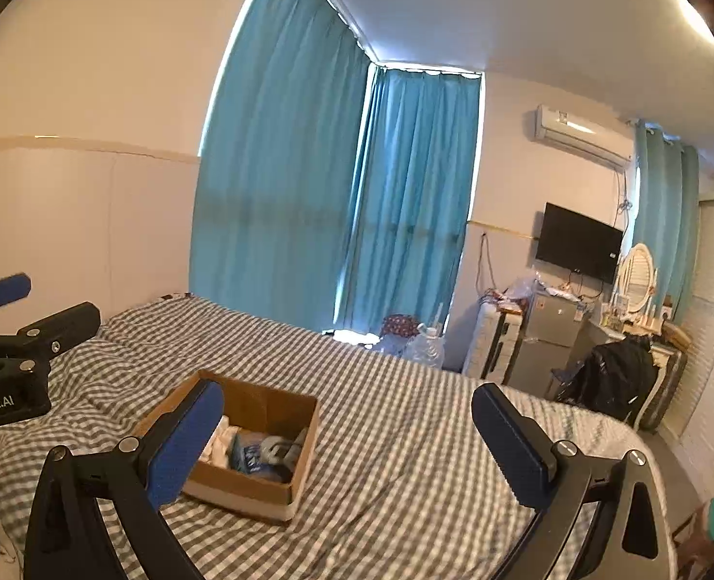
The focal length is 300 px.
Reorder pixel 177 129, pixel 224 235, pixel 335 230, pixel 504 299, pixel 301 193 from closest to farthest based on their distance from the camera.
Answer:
pixel 177 129 < pixel 224 235 < pixel 301 193 < pixel 504 299 < pixel 335 230

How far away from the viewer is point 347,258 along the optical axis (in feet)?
7.765

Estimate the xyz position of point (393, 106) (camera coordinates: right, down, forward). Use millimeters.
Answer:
(306, -1487, 2086)

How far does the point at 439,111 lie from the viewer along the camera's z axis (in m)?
1.986

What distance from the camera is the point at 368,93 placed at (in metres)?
2.042

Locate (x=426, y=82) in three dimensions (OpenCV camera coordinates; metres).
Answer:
(0.579, -1.690, 1.968)

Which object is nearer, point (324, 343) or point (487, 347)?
point (324, 343)

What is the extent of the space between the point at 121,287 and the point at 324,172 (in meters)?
1.385

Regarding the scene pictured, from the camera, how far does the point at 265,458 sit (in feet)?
1.021

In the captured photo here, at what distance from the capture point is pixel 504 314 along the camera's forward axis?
161.8cm

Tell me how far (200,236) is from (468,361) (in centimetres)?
162.6

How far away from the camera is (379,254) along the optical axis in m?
2.321

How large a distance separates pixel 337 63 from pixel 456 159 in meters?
1.107

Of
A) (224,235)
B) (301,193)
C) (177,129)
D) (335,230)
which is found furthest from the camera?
(335,230)

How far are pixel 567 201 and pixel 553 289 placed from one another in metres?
0.677

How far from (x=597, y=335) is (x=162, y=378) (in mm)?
2223

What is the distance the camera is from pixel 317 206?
1.764 m

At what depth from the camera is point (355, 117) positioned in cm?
194.0

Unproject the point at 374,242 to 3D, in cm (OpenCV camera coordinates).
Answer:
(13.6, -36.6, 231.5)

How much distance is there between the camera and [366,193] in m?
2.259

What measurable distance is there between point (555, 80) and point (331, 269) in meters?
2.344

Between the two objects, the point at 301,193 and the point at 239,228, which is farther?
the point at 301,193

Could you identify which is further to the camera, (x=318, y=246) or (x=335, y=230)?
(x=335, y=230)
